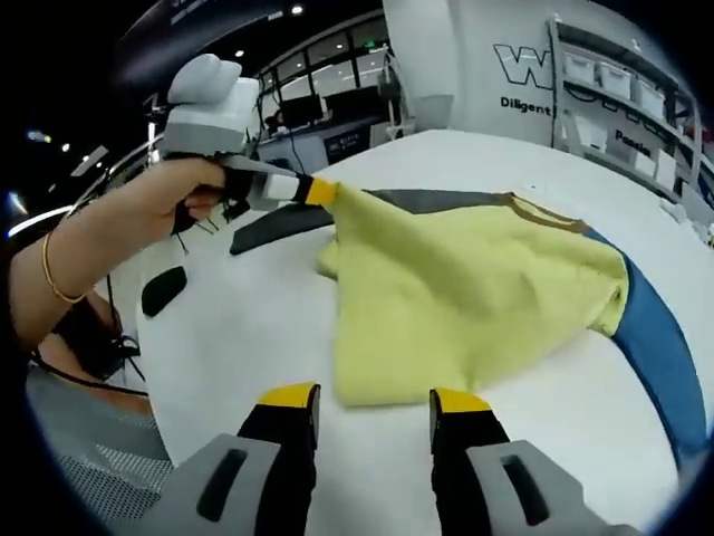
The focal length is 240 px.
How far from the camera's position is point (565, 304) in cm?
15.2

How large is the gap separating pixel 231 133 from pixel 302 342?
167mm

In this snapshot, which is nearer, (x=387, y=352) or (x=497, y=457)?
(x=497, y=457)

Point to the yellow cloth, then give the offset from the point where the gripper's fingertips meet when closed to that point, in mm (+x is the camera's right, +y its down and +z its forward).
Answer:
[469,296], offset (66, -42, 46)

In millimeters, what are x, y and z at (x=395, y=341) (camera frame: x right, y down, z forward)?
(18, 44, 164)

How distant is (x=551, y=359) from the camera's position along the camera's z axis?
125 millimetres

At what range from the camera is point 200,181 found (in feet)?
0.403

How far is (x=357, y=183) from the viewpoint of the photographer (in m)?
0.418

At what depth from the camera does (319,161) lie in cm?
187.4

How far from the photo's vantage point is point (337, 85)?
2770mm

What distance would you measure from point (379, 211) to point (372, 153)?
1.604 feet

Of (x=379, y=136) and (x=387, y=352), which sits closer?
(x=387, y=352)

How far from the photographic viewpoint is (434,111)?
166.9 centimetres

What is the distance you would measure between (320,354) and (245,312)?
102mm

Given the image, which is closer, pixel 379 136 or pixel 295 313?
pixel 295 313

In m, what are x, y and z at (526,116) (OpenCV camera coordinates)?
(1.531, -1.606, 1.521)

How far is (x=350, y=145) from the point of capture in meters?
1.933

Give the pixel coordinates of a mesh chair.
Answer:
[89, 469]

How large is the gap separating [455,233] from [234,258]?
293mm
